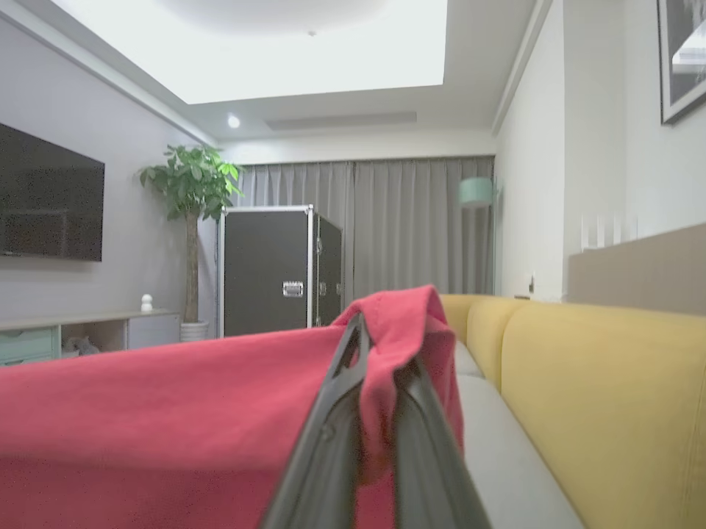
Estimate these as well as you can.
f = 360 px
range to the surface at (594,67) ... 166.0 cm
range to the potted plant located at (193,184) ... 318.9 cm
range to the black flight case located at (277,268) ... 272.5 cm
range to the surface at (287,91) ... 321.5 cm
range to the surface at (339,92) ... 322.8 cm
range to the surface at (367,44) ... 260.1 cm
